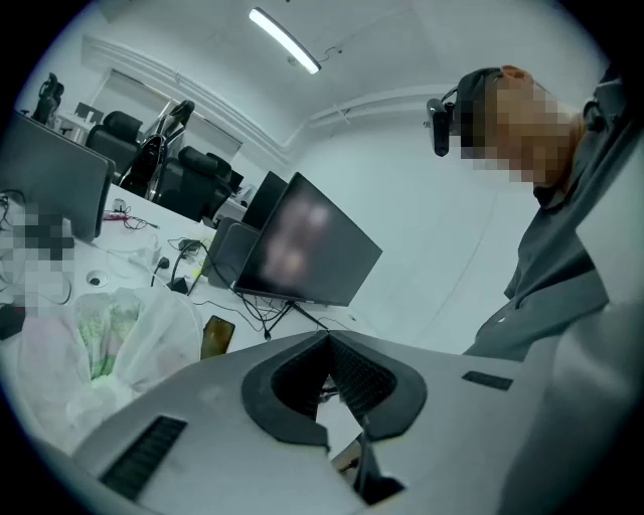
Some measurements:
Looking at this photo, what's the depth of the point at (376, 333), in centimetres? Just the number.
96.9
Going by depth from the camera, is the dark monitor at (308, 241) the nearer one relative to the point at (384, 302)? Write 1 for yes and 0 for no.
1
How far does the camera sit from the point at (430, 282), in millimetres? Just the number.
873
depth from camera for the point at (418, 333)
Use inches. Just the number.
32.1
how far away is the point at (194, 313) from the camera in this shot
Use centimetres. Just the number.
23.8
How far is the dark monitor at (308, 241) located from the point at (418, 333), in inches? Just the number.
35.7
